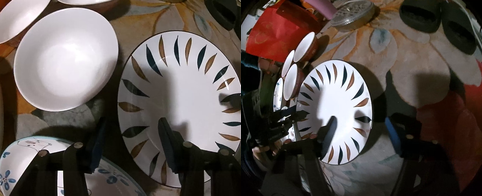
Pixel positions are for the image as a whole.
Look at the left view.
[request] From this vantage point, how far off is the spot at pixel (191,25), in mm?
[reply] Approximately 192 millimeters
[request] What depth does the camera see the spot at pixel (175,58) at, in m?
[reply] Approximately 0.161 meters
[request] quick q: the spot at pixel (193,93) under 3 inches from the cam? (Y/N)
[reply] N
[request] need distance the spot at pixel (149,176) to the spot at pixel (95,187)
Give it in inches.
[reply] Approximately 2.6 inches
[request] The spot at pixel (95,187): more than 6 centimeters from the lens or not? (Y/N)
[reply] Y
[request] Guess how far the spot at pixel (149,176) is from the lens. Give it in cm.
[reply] Approximately 10.8 centimeters
